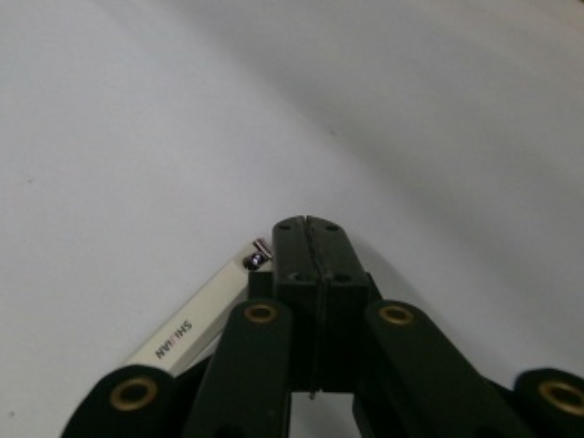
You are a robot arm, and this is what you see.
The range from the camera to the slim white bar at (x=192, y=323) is eleven centimetres.
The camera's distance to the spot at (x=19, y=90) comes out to fourteen centimetres.
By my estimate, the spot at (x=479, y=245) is twelve centimetres from the camera.
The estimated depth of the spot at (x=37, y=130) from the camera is fourteen centimetres.
